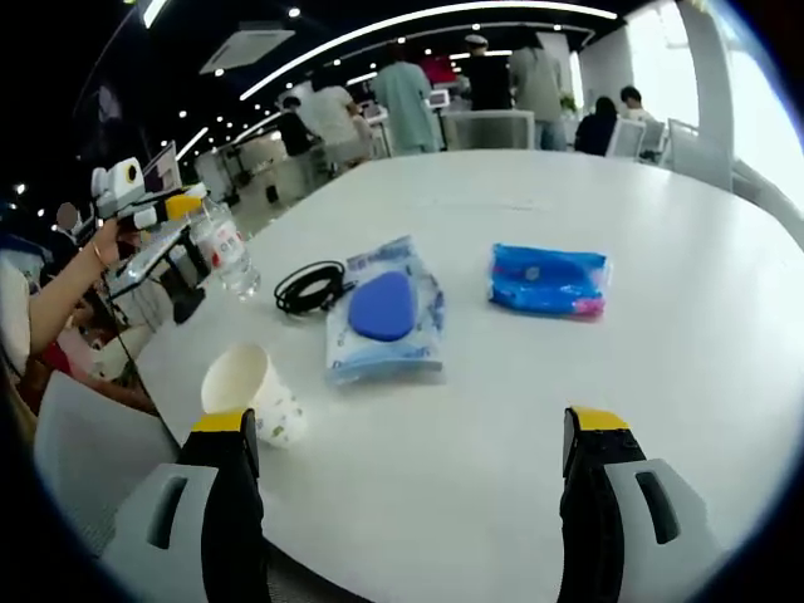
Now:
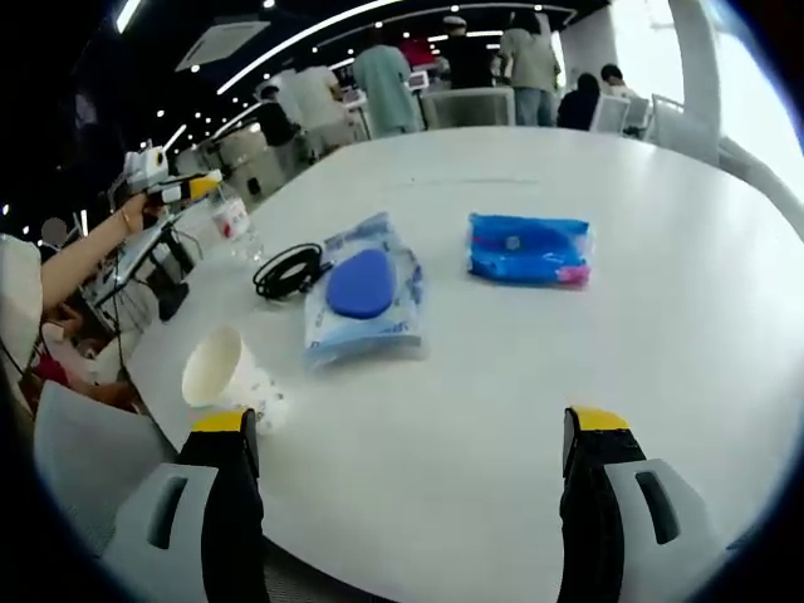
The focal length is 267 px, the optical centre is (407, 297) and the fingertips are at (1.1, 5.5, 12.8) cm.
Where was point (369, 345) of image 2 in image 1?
[391, 369]
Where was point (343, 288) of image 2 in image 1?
[366, 309]
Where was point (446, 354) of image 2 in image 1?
[465, 380]
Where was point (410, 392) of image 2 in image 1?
[429, 415]
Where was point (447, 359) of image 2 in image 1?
[466, 385]
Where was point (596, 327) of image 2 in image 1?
[608, 358]
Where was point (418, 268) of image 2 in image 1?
[440, 293]
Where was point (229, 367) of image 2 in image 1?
[254, 383]
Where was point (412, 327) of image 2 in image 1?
[434, 352]
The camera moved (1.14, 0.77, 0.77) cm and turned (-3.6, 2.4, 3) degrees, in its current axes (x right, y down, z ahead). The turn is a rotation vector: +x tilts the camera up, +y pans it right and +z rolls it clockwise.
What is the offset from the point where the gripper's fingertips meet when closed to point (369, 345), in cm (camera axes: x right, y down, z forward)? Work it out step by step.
In image 1: (391, 369)
Lens distortion: too large to triangulate
Depth by eye ≈ 21.2 cm
Right of the camera ≈ -3.1 cm
Down from the camera ≈ 4.0 cm
Offset = (right, down, depth) - fingertips = (-3.1, 4.0, 21.2) - (1.1, 5.5, 12.8) = (-4.2, -1.5, 8.4) cm
Between the fingers? no
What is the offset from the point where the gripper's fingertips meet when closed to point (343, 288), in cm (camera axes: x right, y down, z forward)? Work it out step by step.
In image 1: (366, 309)
Lens distortion: small
Without the rotation = (366, 309) rotated by (3.6, -2.4, -3) degrees = (355, 295)
Disparity in x = 355 - 343 = 12 px
Pixels from centre = 355 - 407 = -52 px
Depth = (focal length × move right - pixels from centre × move ahead) / disparity = (267 × 1.14 - (-52) × 0.77) / 12 = (304.38 - (-40.04)) / 12 = 344.42 / 12 = 28.7 cm
Right of the camera = (x - centre x) × depth / focal length = (343 - 407) × 28.7 / 267 = -6.9 cm
Down from the camera = (y - centre y) × depth / focal length = (288 - 297) × 28.7 / 267 = -1.0 cm
Offset = (right, down, depth) - fingertips = (-6.9, -1.0, 28.7) - (1.1, 5.5, 12.8) = (-8.0, -6.5, 15.9) cm
Between the fingers? no
